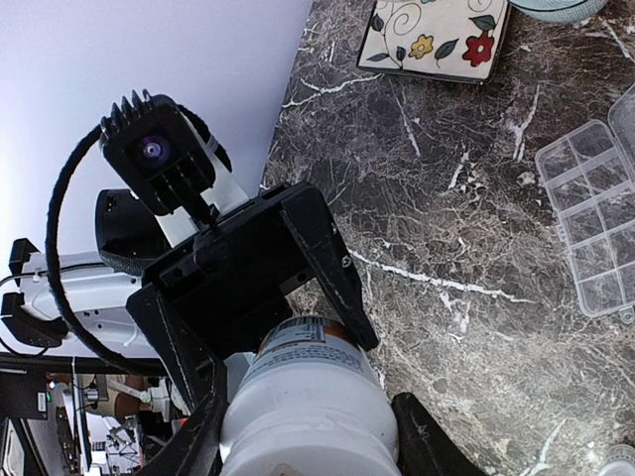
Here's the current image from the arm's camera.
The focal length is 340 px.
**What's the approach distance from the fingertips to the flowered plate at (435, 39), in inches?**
12.0 in

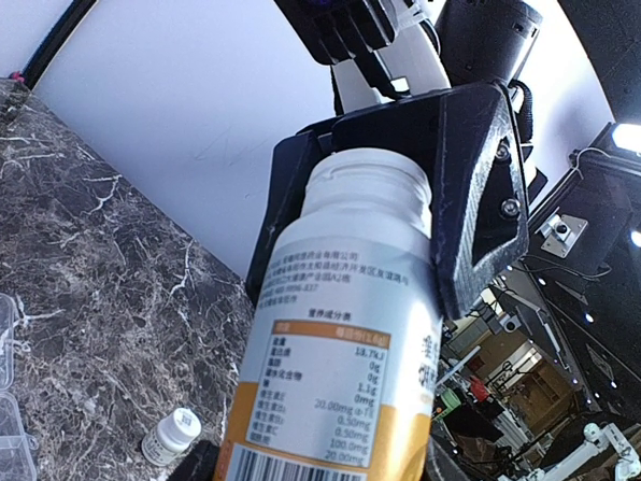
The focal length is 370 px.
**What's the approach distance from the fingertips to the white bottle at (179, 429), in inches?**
4.1 in

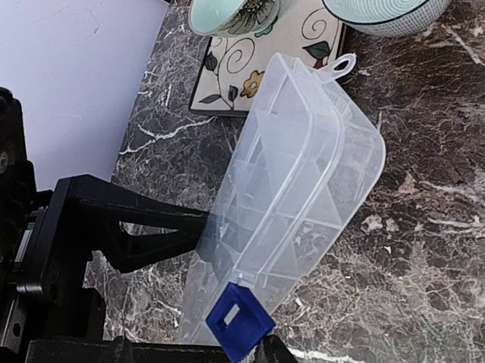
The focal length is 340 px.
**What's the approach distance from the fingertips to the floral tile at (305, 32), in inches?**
10.5 in

